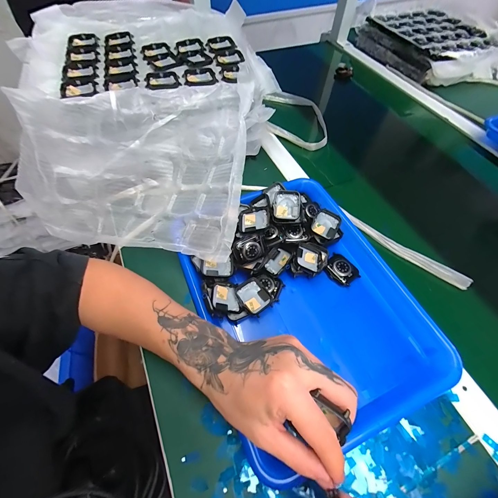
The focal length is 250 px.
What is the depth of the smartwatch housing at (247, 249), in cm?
33.3
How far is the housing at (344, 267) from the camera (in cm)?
35.2
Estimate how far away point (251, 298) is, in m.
0.317
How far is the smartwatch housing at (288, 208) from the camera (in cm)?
36.1
